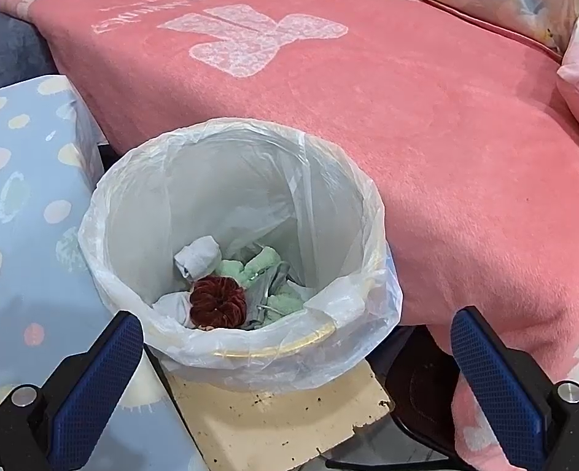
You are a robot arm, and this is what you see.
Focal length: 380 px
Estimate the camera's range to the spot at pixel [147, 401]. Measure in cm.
23.2 centimetres
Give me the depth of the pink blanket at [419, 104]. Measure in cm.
44.2 centimetres
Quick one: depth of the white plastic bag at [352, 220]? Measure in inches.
14.0 inches
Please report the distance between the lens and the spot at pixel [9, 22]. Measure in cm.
63.1 centimetres
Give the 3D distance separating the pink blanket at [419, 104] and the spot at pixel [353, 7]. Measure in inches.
13.9 inches
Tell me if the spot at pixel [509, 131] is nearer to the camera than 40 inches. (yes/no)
yes
